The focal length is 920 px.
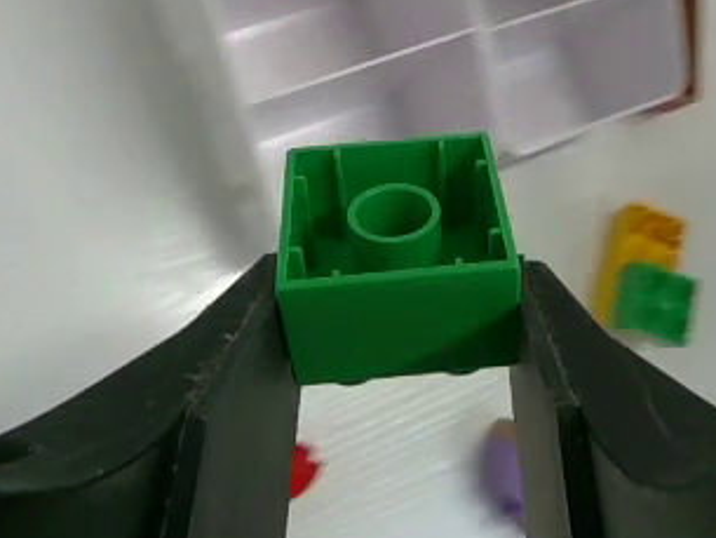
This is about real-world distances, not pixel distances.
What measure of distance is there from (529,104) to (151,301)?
19.6cm

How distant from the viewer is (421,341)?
0.435 ft

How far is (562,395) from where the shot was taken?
0.088m

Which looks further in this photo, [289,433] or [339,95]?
[339,95]

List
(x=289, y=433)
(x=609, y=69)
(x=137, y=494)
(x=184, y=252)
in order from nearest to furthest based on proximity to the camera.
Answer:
(x=137, y=494) < (x=289, y=433) < (x=184, y=252) < (x=609, y=69)

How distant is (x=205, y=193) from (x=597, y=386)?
31.8cm

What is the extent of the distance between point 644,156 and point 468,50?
0.510ft

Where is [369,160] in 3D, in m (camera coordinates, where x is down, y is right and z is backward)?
(-0.018, 0.002, -0.149)

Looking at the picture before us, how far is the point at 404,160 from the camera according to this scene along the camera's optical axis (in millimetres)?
148

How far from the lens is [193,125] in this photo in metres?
0.394

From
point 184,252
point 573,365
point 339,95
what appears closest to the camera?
point 573,365

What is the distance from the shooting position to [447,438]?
413mm

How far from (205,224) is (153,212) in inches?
0.84

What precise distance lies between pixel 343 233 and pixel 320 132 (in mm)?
263

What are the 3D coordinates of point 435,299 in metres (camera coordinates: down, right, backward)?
(0.004, 0.011, -0.128)

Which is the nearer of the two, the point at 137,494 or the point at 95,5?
the point at 137,494

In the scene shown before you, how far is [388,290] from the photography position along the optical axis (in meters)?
0.127

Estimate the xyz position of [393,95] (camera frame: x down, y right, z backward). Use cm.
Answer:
(-7.8, 1.6, -41.1)

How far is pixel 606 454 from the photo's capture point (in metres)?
0.069

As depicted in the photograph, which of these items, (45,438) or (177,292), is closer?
(45,438)

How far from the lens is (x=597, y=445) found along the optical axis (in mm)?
74

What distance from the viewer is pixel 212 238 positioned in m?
0.392

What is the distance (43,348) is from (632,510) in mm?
349
